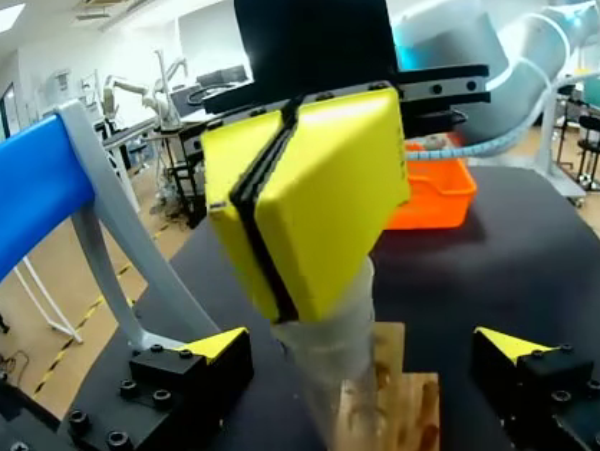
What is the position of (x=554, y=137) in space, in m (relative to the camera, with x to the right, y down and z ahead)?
(3.052, -1.111, 2.645)

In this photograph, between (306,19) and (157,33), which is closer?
(306,19)

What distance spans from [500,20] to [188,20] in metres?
5.813

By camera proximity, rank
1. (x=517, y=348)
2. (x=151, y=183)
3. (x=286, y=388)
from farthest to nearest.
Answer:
(x=151, y=183), (x=286, y=388), (x=517, y=348)

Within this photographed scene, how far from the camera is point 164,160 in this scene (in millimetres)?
3476

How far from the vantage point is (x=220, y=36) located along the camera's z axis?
4937 mm

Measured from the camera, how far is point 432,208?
1.288ft

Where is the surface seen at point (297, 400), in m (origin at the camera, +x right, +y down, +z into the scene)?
(-0.008, 0.155, 0.241)

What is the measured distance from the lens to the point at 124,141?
96.27 inches

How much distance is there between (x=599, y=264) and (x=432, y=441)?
13.53 inches

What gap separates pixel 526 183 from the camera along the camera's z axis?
48.6 cm

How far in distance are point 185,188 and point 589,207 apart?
3235 millimetres

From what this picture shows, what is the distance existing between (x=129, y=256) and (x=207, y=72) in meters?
6.296

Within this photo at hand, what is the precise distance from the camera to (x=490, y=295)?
28.8 centimetres

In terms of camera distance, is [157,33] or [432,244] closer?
[432,244]

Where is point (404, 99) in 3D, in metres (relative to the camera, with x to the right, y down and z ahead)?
(0.040, -0.050, 0.108)

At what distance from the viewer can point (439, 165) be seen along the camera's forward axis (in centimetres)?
48.0

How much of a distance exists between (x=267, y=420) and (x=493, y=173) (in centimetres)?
60.8

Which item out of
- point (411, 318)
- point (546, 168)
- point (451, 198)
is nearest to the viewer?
point (411, 318)

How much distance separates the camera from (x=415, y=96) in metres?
0.107

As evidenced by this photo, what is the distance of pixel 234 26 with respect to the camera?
4761 mm

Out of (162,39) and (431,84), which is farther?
(162,39)

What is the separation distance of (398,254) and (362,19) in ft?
1.065
